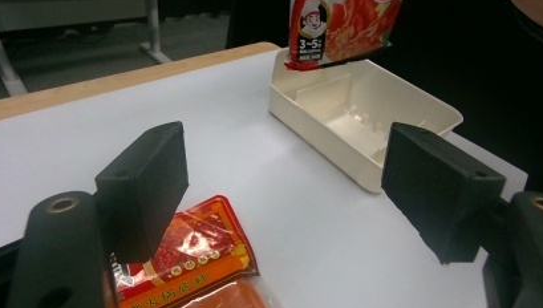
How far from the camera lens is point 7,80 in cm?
134.2

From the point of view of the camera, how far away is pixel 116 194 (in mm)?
68

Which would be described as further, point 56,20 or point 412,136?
point 56,20

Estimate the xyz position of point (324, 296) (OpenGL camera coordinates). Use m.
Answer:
(0.047, -0.127, -0.256)

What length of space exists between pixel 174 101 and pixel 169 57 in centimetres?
159.1

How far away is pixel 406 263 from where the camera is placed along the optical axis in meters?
0.298

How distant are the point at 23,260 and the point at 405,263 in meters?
0.322

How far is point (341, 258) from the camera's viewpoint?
288 millimetres

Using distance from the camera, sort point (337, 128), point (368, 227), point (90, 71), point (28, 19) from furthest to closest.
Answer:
point (90, 71) > point (28, 19) > point (337, 128) > point (368, 227)

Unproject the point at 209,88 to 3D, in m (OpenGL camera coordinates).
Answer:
(-0.103, 0.108, -0.473)

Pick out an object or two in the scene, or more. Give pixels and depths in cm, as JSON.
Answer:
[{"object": "noodle bag", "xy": [339, 28], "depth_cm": 34.8}]

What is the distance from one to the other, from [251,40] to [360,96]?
1.225 m

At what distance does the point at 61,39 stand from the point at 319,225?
7.065ft

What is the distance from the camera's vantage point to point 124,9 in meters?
1.558

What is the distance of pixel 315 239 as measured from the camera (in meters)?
0.298

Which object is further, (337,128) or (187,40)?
(187,40)

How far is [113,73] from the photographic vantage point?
1.604 m

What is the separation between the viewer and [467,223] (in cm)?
7.4
